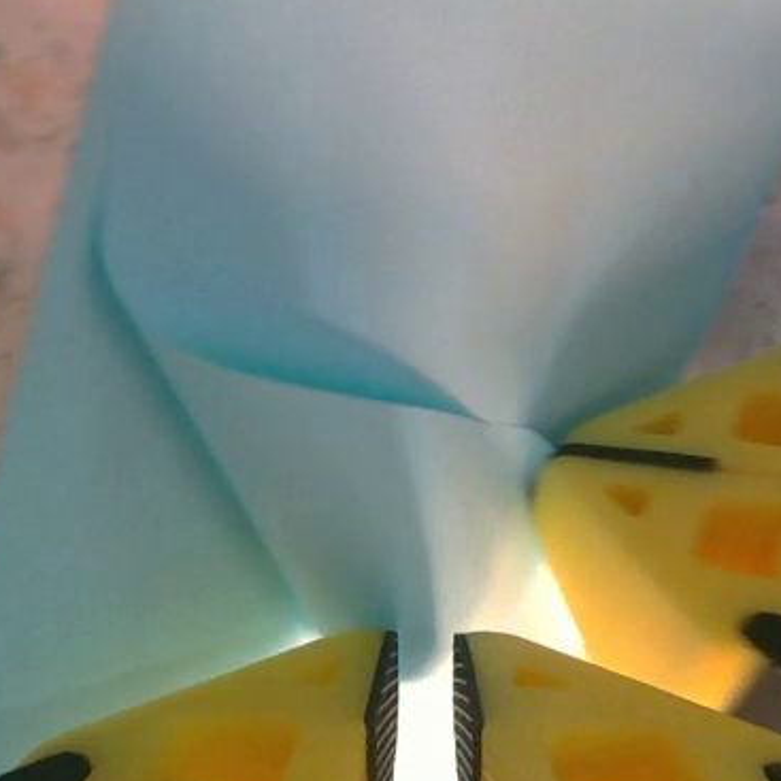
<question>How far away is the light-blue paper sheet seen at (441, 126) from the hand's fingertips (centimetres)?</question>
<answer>6.0 centimetres.</answer>
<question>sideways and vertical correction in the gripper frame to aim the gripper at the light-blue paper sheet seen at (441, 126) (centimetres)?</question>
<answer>0.1 centimetres right and 5.5 centimetres up.</answer>
